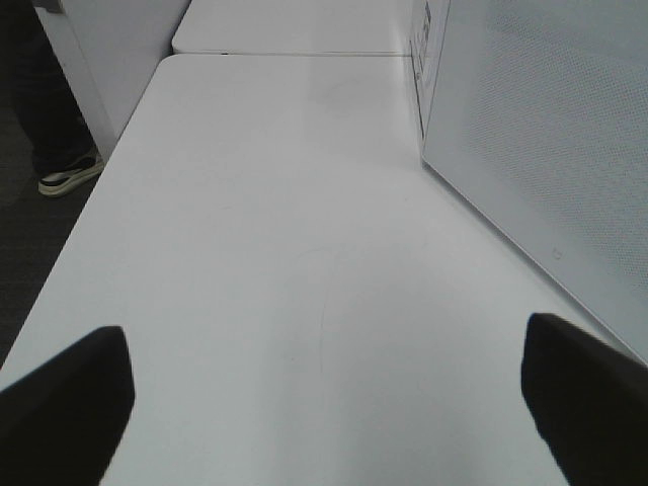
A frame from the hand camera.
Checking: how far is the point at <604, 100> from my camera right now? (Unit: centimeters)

32.2 cm

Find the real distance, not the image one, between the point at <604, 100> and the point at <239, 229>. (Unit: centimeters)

31.7 cm

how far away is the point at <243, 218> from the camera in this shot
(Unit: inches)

19.4 in

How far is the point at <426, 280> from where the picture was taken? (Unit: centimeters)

43.8 cm

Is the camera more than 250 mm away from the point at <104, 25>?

yes

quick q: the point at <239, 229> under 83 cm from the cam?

yes

